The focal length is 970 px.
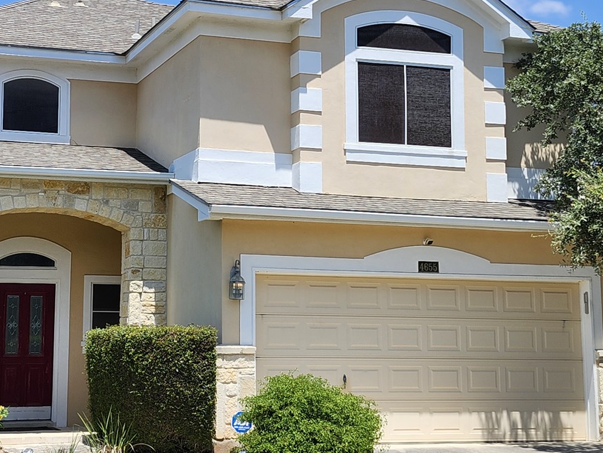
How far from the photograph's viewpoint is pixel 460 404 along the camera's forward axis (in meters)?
13.8

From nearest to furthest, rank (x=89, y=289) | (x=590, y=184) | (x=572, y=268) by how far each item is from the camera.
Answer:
1. (x=590, y=184)
2. (x=572, y=268)
3. (x=89, y=289)

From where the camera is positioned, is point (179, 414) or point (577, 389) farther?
point (577, 389)

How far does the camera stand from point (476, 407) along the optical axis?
13916mm

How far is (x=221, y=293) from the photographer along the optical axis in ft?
41.2

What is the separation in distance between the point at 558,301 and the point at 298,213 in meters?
4.41

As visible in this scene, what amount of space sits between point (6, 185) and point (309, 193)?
173 inches

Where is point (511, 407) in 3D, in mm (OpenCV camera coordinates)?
(2968, 2555, 14096)

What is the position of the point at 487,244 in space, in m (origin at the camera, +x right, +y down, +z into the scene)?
(2.64, 0.25, 14.00)

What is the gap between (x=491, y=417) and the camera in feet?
45.9

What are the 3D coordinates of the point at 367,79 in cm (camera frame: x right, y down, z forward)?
(99, -220, 1454)

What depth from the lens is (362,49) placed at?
47.7 ft

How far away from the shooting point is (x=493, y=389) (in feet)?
46.0

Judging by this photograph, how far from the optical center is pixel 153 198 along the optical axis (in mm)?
14869

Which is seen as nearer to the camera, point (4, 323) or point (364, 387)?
point (364, 387)

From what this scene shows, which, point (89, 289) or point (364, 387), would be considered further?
point (89, 289)

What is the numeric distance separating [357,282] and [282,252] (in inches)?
48.9

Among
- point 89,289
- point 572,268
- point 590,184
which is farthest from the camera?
point 89,289

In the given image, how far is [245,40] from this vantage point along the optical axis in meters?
14.2

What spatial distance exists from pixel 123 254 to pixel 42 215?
220 centimetres

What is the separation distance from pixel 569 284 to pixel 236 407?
5.45 metres

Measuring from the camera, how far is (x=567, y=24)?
15.1 m

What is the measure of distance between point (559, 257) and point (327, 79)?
4237 millimetres
